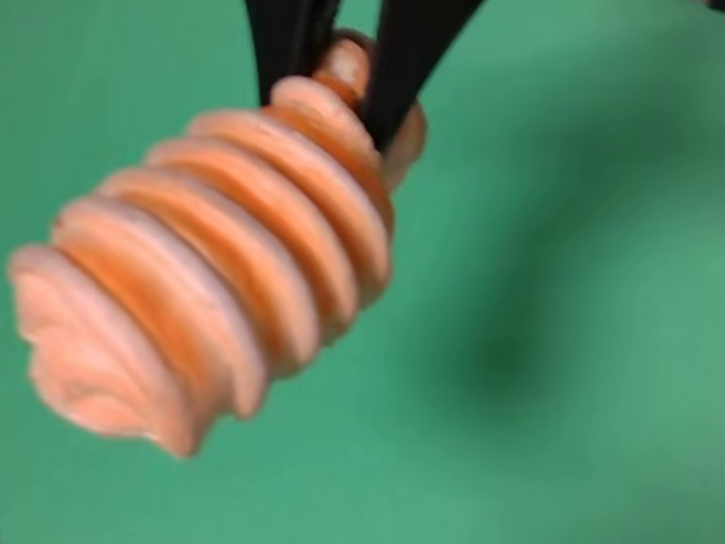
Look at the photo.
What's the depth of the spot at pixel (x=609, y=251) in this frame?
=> I'd estimate 36.9 centimeters.
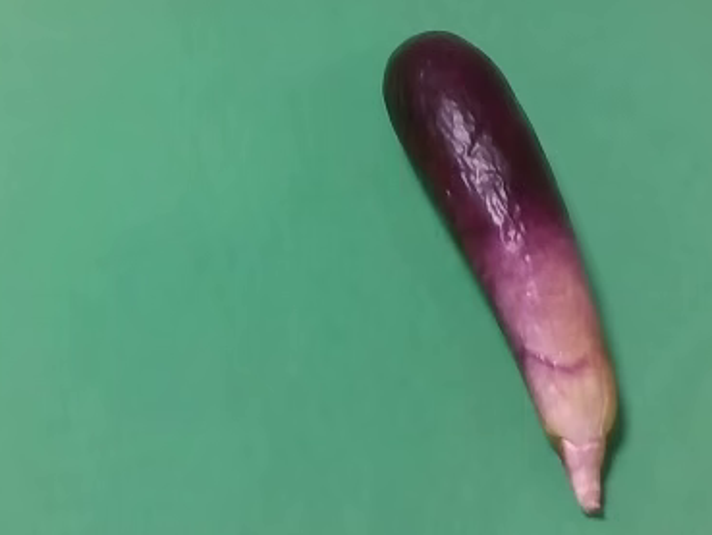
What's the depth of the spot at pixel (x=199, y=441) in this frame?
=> I'd estimate 32.3 centimeters.
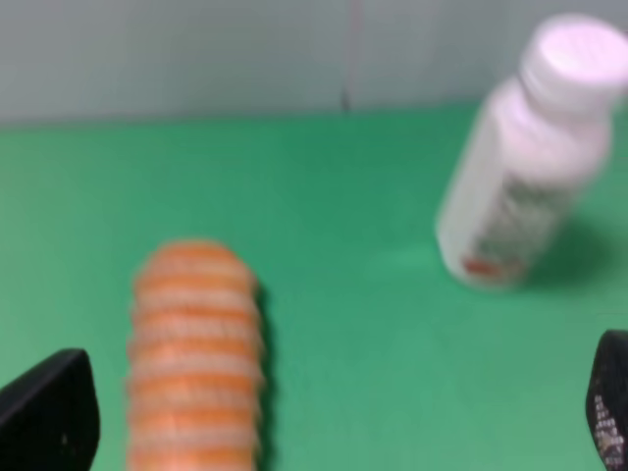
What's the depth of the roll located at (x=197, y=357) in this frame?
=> I'd estimate 28.1 centimeters.
